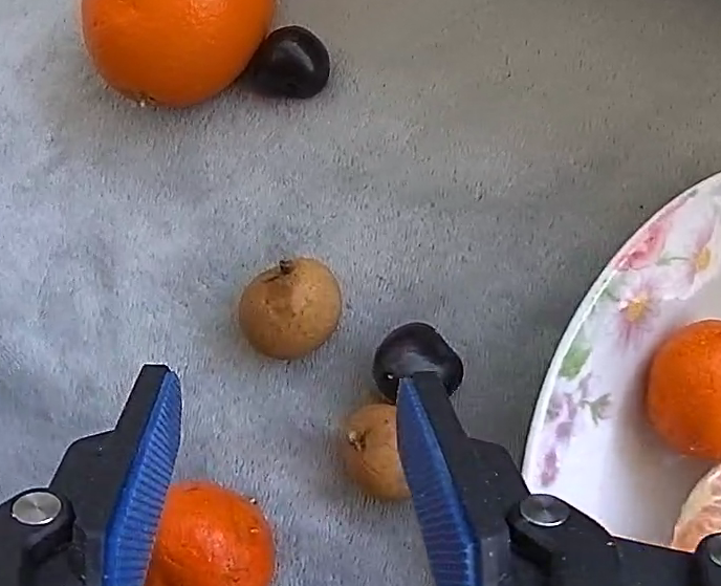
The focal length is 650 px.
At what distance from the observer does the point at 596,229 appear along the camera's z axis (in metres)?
0.188

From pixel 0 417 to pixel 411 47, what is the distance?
0.190 m

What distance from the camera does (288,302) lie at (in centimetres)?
17.1

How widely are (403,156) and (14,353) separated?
14.7cm

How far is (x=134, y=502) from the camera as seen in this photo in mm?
83

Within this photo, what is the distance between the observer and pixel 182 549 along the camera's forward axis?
0.149 m

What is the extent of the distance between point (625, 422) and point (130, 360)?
14.8cm

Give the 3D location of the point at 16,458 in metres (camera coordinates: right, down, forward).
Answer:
(-0.113, 0.059, 0.190)

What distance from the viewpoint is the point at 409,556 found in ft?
0.569

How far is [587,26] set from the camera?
0.202 m

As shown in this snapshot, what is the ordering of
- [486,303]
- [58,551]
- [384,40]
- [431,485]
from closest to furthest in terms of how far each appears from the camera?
[58,551]
[431,485]
[486,303]
[384,40]

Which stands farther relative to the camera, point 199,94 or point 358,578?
point 199,94

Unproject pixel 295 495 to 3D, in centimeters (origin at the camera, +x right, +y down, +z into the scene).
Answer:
(-1.8, 5.9, 18.2)

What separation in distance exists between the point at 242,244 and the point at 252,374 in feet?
0.135

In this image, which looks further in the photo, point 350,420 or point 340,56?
point 340,56

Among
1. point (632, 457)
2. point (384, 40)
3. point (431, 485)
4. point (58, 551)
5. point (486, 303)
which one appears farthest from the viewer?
point (384, 40)

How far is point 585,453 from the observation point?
0.156 m

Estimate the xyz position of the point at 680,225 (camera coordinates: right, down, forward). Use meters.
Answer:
(0.086, -0.016, 0.157)

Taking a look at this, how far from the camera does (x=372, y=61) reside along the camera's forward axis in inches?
8.20

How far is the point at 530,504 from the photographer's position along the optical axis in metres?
0.083

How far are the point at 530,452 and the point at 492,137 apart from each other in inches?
3.92

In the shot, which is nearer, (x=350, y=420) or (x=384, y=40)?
(x=350, y=420)

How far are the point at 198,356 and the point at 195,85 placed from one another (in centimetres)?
8.5
